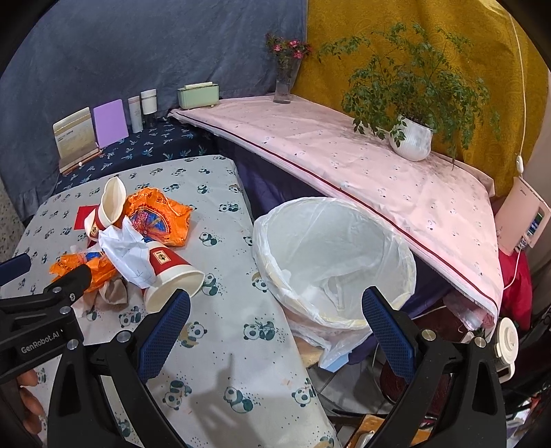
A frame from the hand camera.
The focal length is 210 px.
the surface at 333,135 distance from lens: 63.9 cm.
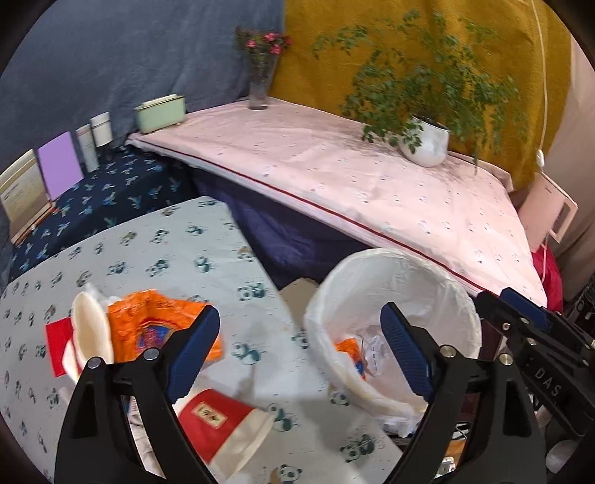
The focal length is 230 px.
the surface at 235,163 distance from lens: 45.2 cm.
